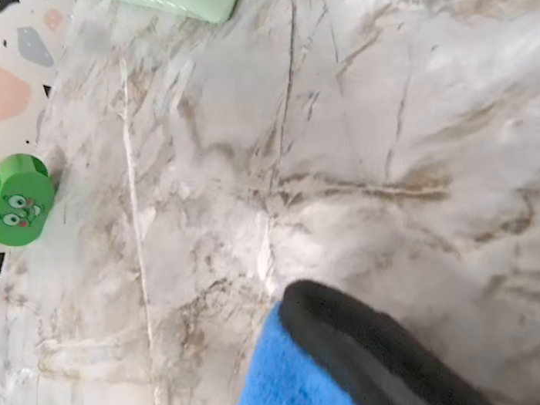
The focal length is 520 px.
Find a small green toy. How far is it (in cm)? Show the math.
Pixel: (21, 192)
Endpoints: (2, 243), (31, 156)
Span in the image = √((31 − 2)² + (243 − 156)²) = 92 px
Physical span ≈ 6.8 cm
Depth = focal length × physical span ÷ span in the image = 520 × 6.8 ÷ 92 = 38.4 cm
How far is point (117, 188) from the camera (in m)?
0.32
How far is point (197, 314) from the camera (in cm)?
23.5
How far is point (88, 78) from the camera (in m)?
0.40
